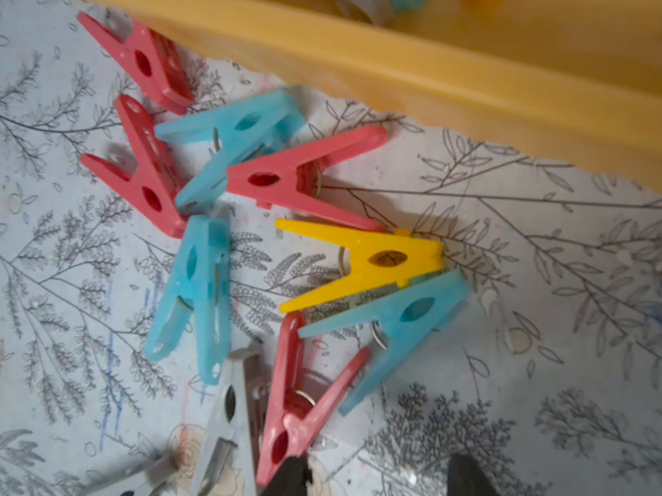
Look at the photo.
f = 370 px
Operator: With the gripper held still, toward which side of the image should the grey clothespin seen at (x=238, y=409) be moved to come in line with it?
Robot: Right
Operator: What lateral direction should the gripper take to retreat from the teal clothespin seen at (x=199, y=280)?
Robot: Right
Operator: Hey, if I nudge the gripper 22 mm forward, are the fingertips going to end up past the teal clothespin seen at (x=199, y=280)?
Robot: No
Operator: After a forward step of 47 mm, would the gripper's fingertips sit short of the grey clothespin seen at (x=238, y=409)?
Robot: No
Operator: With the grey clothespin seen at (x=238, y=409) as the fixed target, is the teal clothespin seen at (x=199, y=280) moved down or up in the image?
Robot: Down
